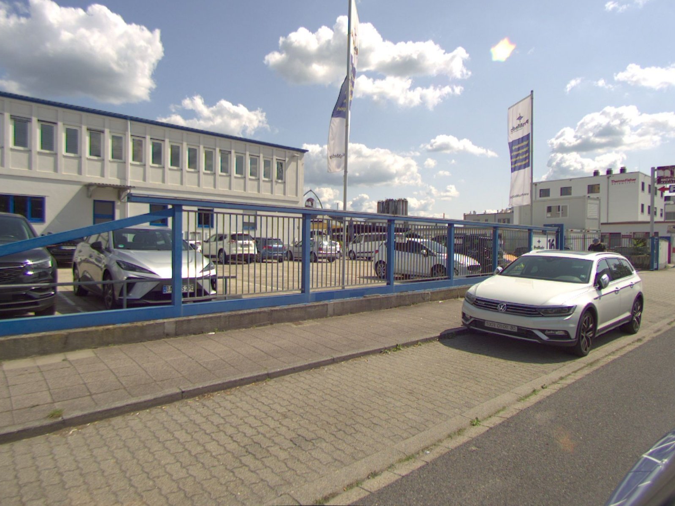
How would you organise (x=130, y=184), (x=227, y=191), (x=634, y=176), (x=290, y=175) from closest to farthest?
(x=130, y=184) → (x=227, y=191) → (x=290, y=175) → (x=634, y=176)

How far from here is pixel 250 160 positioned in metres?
27.8

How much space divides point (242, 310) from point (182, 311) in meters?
0.93

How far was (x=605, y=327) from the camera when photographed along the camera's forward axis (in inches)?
269

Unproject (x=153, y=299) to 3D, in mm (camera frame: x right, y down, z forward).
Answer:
(-2934, 716, 6557)

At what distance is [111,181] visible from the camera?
22.0 meters

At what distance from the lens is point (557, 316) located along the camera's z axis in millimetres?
6106

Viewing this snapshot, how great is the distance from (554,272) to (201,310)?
6.62 m

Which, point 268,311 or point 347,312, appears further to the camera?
point 347,312

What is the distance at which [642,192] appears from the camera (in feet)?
232

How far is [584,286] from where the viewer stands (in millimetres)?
7127

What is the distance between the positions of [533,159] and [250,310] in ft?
45.1

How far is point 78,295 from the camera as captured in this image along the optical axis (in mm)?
8603

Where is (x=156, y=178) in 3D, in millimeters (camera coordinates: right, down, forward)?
(-10437, -4103, 23615)

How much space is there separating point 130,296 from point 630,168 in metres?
93.7

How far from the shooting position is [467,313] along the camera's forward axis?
728 centimetres

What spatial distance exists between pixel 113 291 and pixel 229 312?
1.99m

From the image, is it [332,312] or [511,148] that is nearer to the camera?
[332,312]

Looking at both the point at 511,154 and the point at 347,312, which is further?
the point at 511,154

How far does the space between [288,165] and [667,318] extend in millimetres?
23869

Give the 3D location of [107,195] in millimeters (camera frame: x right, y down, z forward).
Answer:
(-12349, -2957, 21936)

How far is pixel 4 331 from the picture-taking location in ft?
15.5

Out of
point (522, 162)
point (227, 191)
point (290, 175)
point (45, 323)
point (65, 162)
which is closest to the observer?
point (45, 323)
